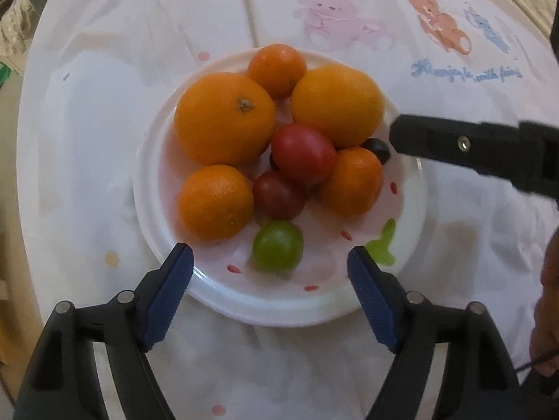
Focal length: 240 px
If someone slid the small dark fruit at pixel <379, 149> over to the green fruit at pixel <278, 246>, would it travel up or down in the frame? down
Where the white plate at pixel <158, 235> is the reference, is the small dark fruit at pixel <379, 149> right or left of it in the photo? right
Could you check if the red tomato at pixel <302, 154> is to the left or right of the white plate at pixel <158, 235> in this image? right
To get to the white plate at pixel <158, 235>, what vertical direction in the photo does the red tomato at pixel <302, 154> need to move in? down
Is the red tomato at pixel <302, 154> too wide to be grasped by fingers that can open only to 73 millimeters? no
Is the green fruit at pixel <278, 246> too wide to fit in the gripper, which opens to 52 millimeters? no
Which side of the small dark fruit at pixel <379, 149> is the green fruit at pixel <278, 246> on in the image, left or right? left
